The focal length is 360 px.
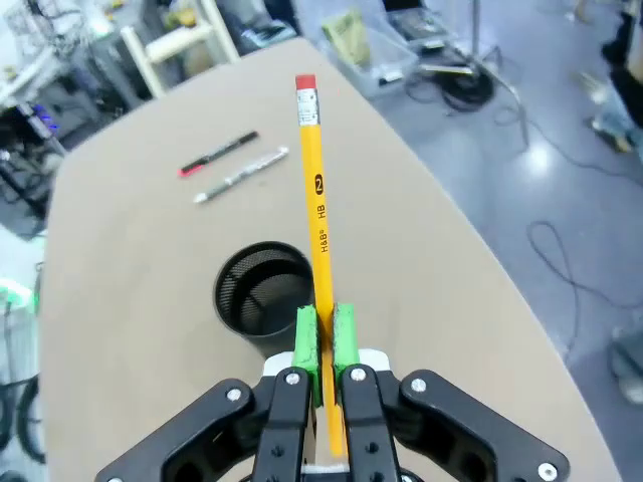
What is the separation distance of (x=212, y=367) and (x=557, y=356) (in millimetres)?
340

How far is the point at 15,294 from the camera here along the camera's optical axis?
590 mm

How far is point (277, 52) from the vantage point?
64.6 centimetres

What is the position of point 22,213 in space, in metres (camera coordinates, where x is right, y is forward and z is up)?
(-2.179, 1.996, 0.254)

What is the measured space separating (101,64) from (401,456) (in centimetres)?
269.4

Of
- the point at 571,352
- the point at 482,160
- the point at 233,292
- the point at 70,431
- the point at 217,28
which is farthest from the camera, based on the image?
the point at 482,160

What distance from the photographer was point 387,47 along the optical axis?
1.961 metres

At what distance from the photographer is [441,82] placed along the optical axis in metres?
1.839

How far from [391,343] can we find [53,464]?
44.4 centimetres

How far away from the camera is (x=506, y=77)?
1.831 meters

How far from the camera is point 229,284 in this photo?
293 millimetres

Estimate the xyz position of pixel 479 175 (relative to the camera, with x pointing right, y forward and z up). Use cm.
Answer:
(70.1, 149.7, 32.5)

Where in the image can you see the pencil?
(318,220)

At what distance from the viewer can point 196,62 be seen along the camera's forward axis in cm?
248.2

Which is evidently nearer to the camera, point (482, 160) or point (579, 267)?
point (579, 267)

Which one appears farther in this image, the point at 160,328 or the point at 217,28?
the point at 217,28

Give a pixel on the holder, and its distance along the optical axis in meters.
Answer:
[262, 298], 0.324 meters

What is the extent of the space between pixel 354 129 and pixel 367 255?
20.2 centimetres

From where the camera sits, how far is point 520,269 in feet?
4.069
